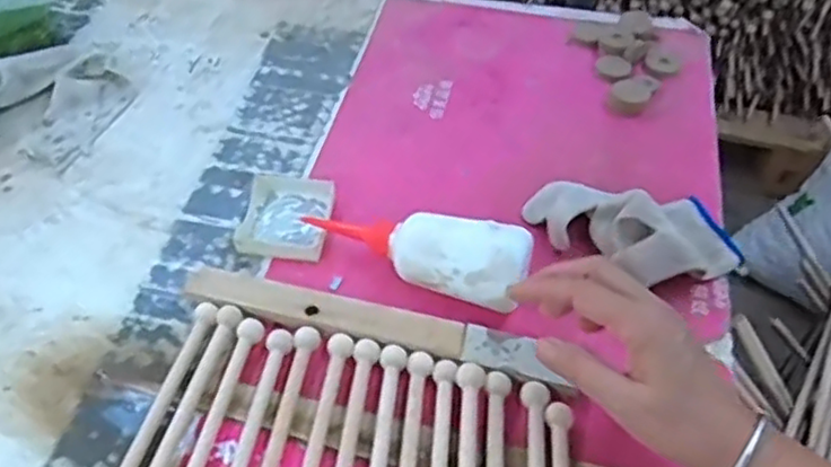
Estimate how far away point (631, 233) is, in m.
0.557
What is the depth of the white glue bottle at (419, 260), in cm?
56.7
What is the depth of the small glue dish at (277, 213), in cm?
62.5
